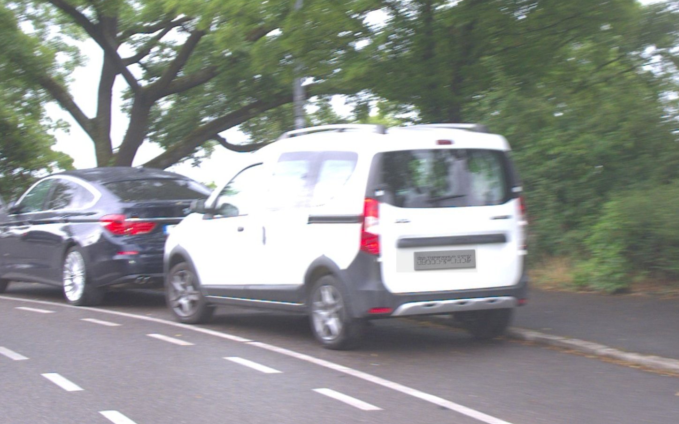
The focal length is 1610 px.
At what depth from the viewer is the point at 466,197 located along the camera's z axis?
44.8 ft

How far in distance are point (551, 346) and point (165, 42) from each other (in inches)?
789

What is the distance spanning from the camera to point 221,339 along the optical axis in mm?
14437

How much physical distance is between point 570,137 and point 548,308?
3034mm

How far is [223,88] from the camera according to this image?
34847 millimetres

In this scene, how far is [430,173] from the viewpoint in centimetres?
1282

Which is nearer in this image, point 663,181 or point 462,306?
point 462,306

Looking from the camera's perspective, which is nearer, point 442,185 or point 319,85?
point 442,185

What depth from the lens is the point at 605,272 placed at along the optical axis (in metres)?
16.4

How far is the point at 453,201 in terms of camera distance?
1289 cm

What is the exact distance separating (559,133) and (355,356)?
302 inches

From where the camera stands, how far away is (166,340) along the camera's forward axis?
47.5 ft

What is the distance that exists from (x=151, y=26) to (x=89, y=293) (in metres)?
14.9

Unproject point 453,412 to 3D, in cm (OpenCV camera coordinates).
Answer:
(71, 125, 1009)

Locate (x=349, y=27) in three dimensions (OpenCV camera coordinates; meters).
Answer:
(0.13, -2.43, 21.34)

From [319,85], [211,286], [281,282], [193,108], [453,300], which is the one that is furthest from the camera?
[193,108]

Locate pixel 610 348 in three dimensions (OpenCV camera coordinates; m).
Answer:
(2.16, 1.08, 12.86)

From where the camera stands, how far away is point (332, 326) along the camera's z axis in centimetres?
1327

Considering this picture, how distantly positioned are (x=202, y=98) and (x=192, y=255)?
57.8 feet

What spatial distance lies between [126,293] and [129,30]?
46.4ft

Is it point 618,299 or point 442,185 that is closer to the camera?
point 442,185

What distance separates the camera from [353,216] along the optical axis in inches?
510

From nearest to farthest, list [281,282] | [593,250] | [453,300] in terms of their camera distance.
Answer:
[453,300] → [281,282] → [593,250]
